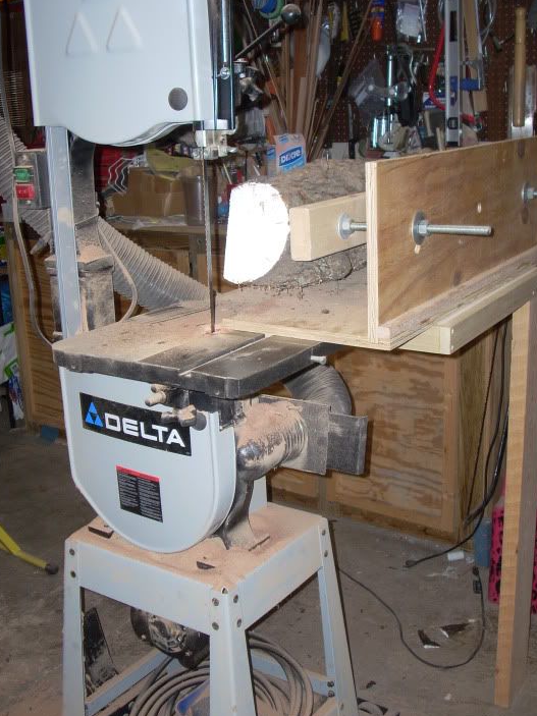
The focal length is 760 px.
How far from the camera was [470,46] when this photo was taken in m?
2.42

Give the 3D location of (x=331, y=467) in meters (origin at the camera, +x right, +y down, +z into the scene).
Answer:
(0.10, 0.17, 1.20)

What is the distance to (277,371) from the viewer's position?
1.03 m

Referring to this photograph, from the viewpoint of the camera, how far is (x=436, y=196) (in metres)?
1.10

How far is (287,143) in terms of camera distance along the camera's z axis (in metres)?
2.66

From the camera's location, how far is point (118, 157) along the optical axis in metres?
3.00

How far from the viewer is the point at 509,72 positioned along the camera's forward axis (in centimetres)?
247

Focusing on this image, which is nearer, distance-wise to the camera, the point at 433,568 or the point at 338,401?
the point at 338,401

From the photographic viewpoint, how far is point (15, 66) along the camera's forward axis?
3.78 m

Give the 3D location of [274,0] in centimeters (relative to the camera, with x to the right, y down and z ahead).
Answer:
(2, -128, 268)

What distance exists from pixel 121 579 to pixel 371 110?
2047 millimetres

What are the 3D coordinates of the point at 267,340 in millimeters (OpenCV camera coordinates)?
(-1, -26, 1146)

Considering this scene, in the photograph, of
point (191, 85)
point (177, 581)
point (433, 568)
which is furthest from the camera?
point (433, 568)

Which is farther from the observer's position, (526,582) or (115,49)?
(526,582)

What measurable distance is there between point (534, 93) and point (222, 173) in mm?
1148

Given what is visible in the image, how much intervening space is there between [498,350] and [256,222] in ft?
4.48

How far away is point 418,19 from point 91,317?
1.88 m

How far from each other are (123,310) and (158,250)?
0.29 metres

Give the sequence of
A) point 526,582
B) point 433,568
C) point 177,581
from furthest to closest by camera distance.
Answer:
point 433,568
point 526,582
point 177,581

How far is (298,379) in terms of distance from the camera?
52.7 inches

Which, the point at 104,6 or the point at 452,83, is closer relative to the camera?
the point at 104,6

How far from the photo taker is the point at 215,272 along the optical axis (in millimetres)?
2563

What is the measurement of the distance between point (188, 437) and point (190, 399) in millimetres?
64
